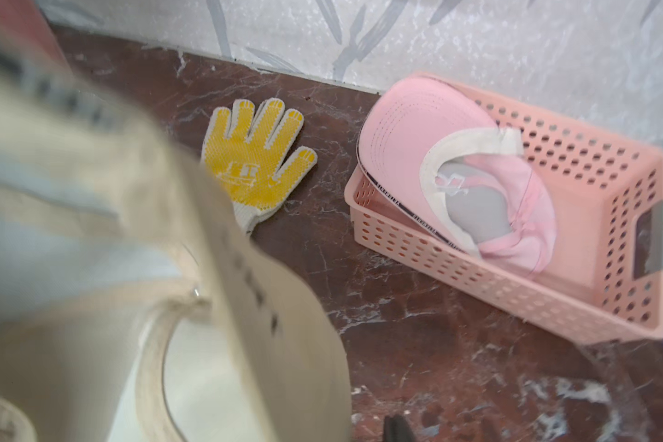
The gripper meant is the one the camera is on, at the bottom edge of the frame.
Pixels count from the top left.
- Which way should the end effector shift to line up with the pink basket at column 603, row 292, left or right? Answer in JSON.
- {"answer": "right"}
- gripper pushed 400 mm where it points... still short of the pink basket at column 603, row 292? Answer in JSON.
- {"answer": false}
